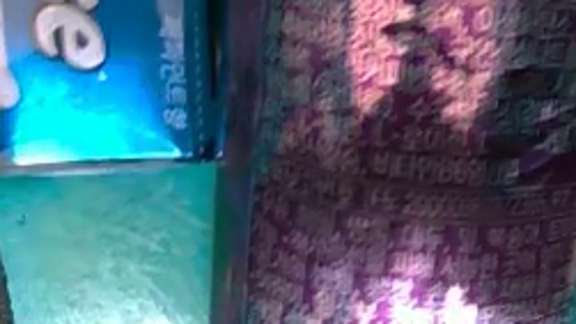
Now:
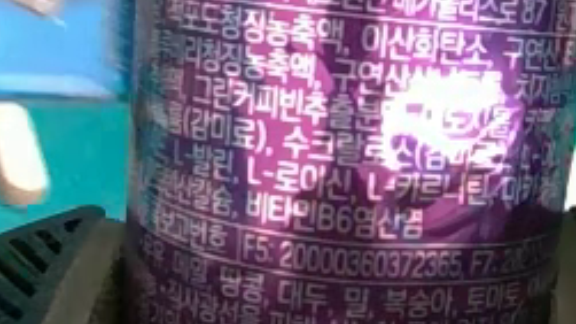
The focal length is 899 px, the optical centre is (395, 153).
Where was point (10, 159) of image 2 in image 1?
out of view
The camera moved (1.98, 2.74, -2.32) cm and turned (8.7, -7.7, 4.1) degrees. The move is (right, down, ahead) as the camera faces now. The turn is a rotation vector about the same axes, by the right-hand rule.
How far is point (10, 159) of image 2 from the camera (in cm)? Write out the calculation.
Same point in image 1: out of view, so can't triangulate
Depth ~ 17.9 cm
